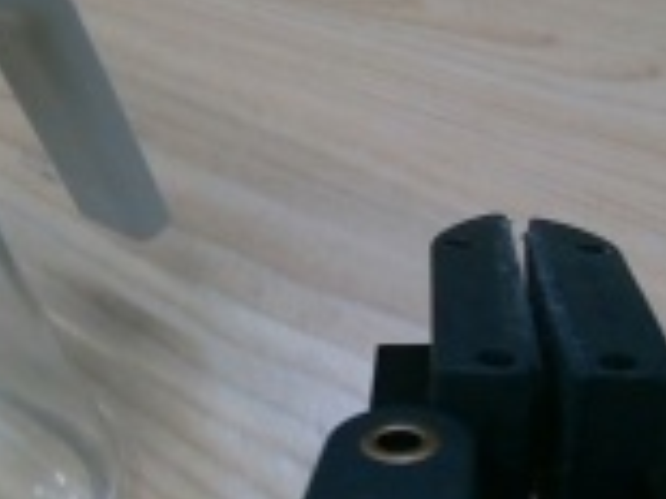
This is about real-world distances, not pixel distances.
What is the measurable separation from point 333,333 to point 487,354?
0.414 ft

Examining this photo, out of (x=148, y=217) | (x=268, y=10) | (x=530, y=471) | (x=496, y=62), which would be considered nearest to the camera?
(x=530, y=471)

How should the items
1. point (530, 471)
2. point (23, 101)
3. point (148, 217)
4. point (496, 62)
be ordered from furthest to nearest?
1. point (496, 62)
2. point (148, 217)
3. point (23, 101)
4. point (530, 471)

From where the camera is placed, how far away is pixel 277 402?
0.637 feet

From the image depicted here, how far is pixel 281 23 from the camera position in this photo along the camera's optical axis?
0.959 feet

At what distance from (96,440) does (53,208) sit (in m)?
0.07

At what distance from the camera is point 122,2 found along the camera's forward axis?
0.31m

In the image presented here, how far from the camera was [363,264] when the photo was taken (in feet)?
0.71

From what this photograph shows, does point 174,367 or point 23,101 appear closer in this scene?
point 23,101

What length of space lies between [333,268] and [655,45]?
0.12 m

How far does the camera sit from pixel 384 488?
0.216 feet

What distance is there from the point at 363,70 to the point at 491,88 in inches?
1.51

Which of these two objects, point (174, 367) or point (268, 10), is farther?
point (268, 10)

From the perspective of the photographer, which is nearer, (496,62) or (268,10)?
(496,62)

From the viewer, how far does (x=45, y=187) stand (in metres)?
0.25

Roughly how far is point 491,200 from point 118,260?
9.2 centimetres

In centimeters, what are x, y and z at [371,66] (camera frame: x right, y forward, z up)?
(1.2, 27.1, 5.3)

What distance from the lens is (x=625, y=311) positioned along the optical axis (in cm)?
8.3

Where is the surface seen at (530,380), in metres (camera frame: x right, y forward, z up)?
(0.017, 0.076, -0.011)

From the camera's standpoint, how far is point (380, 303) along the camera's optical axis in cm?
20.9

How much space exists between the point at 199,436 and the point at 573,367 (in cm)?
12.8

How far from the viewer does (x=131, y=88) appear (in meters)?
0.28

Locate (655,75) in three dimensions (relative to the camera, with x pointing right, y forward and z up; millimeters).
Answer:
(91, 253, 49)
